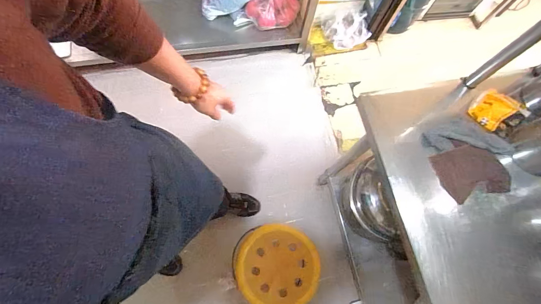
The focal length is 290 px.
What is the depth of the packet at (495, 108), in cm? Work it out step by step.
Opposite edges: (478, 124), (508, 96)
Physical span ≈ 10.9 cm
Span in the image = √((508 - 478)² + (124 - 96)²) = 41 px
Depth = focal length · physical span / span in the image = 290 · 10.9 / 41 = 77.1 cm
